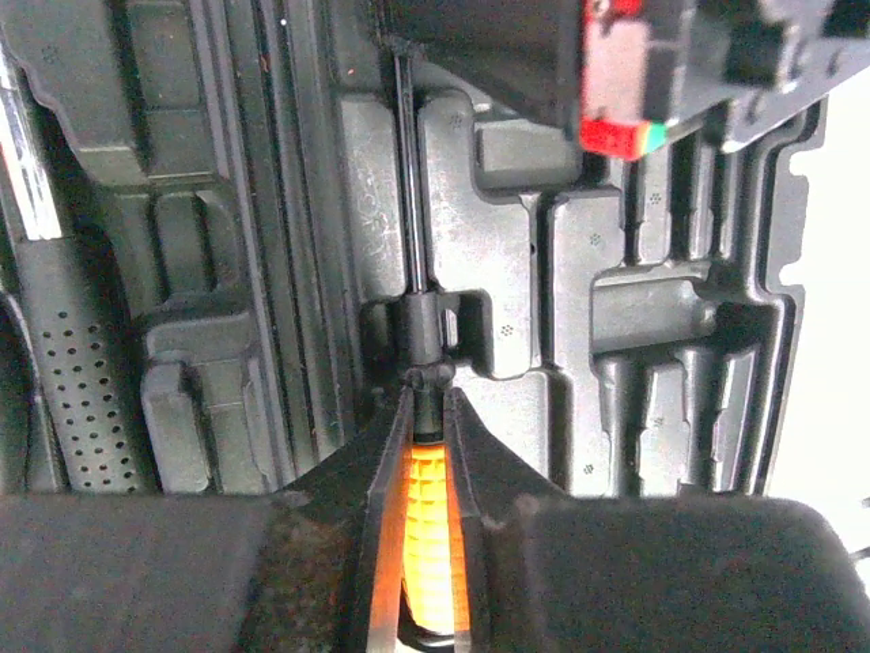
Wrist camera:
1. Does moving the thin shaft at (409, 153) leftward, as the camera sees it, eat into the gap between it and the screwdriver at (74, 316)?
yes
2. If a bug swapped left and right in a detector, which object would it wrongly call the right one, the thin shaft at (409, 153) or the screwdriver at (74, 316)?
the screwdriver
